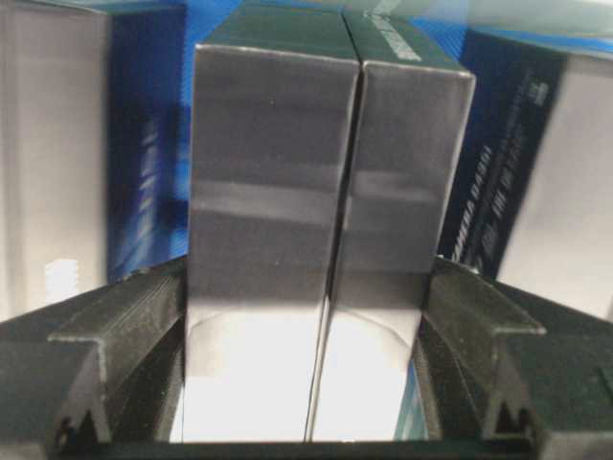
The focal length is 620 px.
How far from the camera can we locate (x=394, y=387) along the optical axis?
5.68 inches

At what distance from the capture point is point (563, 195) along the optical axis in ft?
0.47

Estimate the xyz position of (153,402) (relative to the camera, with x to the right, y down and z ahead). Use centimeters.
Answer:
(-2.9, 3.2, 12.1)

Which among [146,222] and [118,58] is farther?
[146,222]

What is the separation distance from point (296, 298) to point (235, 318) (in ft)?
0.04

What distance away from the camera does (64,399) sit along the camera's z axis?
0.262 ft

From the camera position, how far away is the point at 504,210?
15.1cm

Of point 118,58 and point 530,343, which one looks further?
point 118,58

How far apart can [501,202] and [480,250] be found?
0.61 inches

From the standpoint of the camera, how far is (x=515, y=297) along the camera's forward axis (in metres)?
0.11

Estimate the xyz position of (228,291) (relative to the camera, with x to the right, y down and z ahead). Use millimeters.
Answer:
(-15, 11, 127)

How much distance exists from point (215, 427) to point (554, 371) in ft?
0.31

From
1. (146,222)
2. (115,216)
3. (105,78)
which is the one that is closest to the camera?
(105,78)

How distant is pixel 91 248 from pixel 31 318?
0.06 m

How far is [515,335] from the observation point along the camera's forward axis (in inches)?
3.63

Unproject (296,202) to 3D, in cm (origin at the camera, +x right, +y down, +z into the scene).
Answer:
(-0.1, -0.7, 11.5)

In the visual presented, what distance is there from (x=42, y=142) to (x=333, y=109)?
74 millimetres

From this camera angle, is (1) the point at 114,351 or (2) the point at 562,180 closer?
(1) the point at 114,351

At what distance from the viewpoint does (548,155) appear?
0.456 ft

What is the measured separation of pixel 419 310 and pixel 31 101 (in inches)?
3.81

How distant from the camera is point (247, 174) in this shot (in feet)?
0.36

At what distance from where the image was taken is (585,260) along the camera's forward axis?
14.8 cm

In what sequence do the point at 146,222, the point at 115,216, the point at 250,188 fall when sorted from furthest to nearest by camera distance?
the point at 146,222, the point at 115,216, the point at 250,188
